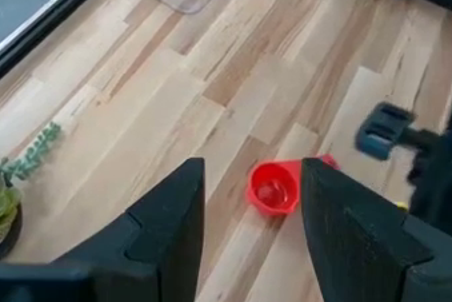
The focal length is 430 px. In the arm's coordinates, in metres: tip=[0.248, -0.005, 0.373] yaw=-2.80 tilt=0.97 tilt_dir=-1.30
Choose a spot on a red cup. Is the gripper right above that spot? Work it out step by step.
Red cup: pixel (275, 187)
Going straight down, the gripper lands: below the picture
Gap right in the picture ≈ 0.093 m
Gap up in the picture ≈ 0.169 m
Picture right, in the arm's axes = (cos(yaw), sin(yaw)) = (cos(-2.80), sin(-2.80)) = (-0.942, -0.335)
Picture up, in the arm's axes = (-sin(yaw), cos(yaw)) = (0.335, -0.942)
Move = gap right * picture right + gap up * picture up = 0.093 * (-0.942, -0.335) + 0.169 * (0.335, -0.942) = (-0.031, -0.190) m
Target = tip + move = (0.248, -0.005) + (-0.031, -0.190) = (0.217, -0.195) m
Length of the move = sqrt((-0.031)^2 + (-0.190)^2) = 0.193 m
Lined up (within 0.02 m)? 0.193 >= 0.02, so no
